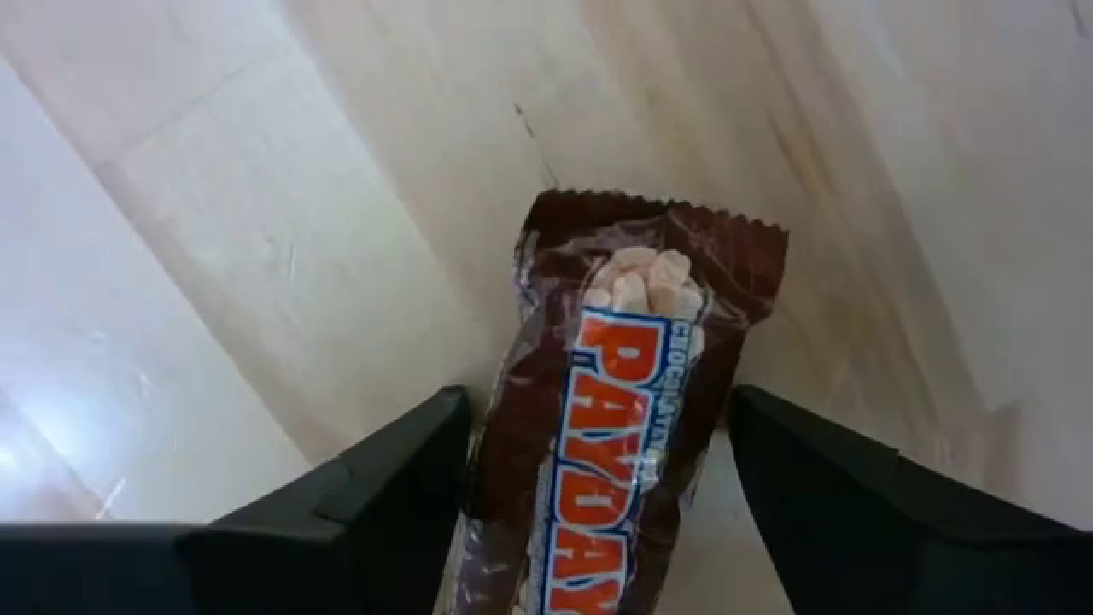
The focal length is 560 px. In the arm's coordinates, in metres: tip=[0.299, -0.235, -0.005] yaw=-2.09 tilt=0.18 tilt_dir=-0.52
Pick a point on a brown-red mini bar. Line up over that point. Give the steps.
Brown-red mini bar: at (619, 426)
Spot straight below the gripper: (602, 409)
Error right in the picture ~ 0.000 m
Error up in the picture ~ 0.007 m, after correcting for the viewing angle (in raw pixels, the point is below the landing spot)
Picture right, in the arm's axes = (cos(yaw), sin(yaw)) = (cos(-2.09), sin(-2.09)) = (-0.496, -0.868)
Picture up, in the arm's axes = (-sin(yaw), cos(yaw)) = (0.868, -0.496)
Move = error right * picture right + error up * picture up = 0.000 * (-0.496, -0.868) + 0.007 * (0.868, -0.496) = (0.006, -0.003) m
Target = tip + move = (0.299, -0.235) + (0.006, -0.003) = (0.305, -0.238) m
Distance to move = sqrt(0.006**2 + (-0.003)**2) = 0.007 m
Lined up already (within 0.02 m)? 0.007 < 0.02, so yes
